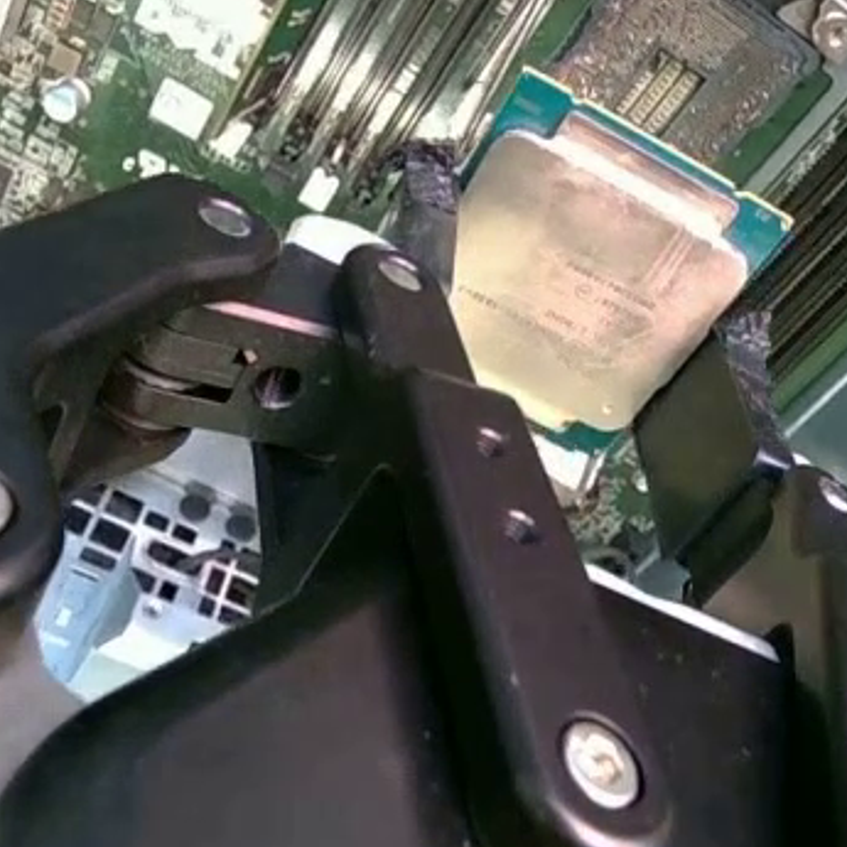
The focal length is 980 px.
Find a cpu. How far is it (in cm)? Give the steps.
Location: (600, 293)
Edge pixels: (457, 221), (687, 357)
Size in pixels = sqrt((687 - 457)^2 + (357 - 221)^2) = 267 px
Physical size ≈ 4.1 cm
Depth = focal length * physical size / size in pixels = 980 * 4.1 / 267 = 15.0 cm
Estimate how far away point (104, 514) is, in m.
0.313
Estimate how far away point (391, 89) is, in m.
0.233
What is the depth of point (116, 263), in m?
0.089
